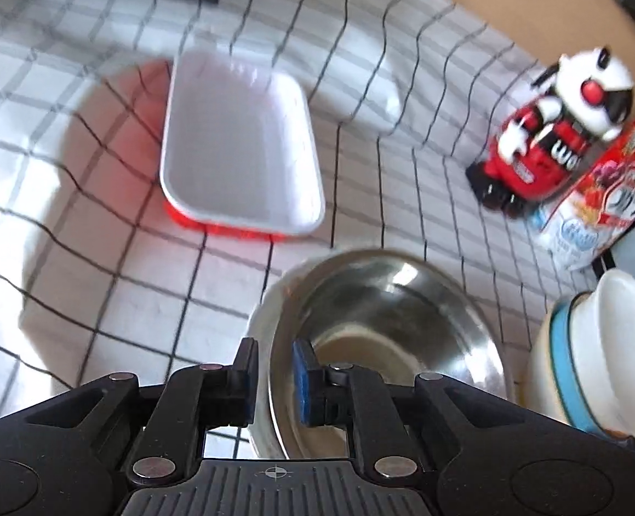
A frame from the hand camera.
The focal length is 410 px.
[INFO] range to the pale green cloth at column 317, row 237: not in frame
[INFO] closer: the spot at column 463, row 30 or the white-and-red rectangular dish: the white-and-red rectangular dish
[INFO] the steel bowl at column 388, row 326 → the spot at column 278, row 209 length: 12.2 centimeters
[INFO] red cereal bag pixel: column 612, row 200
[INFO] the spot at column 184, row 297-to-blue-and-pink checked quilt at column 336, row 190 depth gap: no blue-and-pink checked quilt visible
